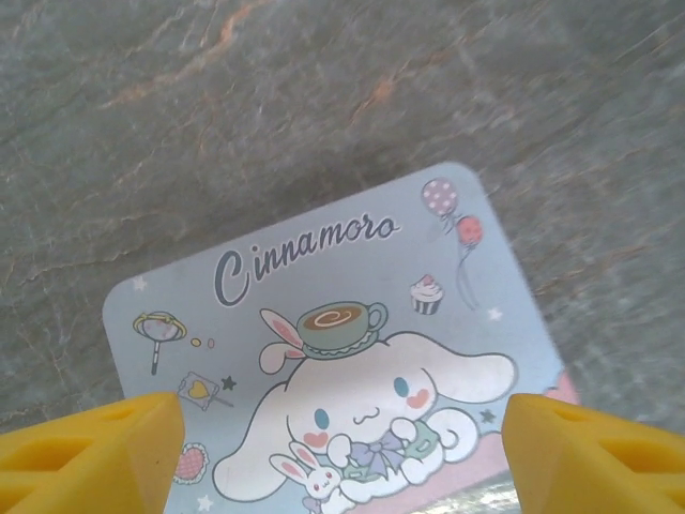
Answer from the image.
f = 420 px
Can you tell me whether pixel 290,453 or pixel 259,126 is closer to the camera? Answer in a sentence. The nearer one is pixel 290,453.
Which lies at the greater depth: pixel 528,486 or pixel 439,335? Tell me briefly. Pixel 439,335, I'd say.
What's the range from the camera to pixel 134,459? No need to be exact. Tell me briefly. Roughly 74 millimeters from the viewpoint.
